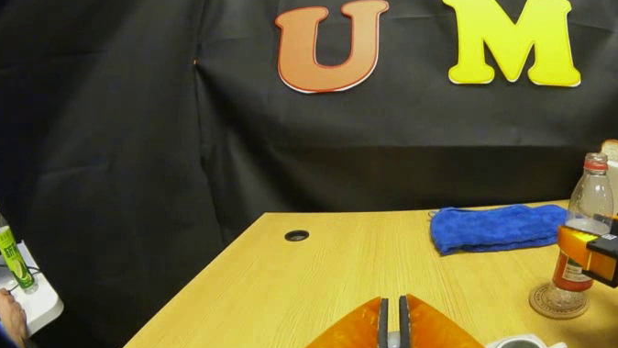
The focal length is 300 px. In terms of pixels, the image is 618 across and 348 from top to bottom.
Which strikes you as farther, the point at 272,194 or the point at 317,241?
the point at 272,194

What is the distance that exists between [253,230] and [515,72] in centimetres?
73.8

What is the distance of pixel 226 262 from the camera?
1.706 feet

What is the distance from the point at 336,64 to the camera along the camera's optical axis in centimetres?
67.6

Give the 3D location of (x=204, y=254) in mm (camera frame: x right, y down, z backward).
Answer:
(-325, 259, -804)

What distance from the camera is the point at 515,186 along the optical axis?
560 millimetres

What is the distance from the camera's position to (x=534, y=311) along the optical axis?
24.5cm

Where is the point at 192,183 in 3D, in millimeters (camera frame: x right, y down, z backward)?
(-336, 27, -787)

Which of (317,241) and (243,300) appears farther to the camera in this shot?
(317,241)

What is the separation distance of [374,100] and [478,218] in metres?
0.379

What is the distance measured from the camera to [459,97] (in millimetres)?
573

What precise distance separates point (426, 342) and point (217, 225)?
0.832 metres

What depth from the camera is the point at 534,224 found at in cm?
42.0

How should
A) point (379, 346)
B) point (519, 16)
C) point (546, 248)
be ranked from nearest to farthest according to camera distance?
1. point (379, 346)
2. point (546, 248)
3. point (519, 16)

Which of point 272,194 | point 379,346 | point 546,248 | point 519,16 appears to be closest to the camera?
point 379,346

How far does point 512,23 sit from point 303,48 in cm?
52.7

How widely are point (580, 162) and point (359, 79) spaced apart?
1.962 ft

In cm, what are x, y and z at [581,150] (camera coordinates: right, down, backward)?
(62.9, -7.2, -46.5)

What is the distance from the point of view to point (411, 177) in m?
0.648

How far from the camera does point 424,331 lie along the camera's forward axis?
0.095m

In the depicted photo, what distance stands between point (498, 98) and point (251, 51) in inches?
25.74

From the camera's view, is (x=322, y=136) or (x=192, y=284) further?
(x=322, y=136)

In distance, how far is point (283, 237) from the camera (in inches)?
24.30
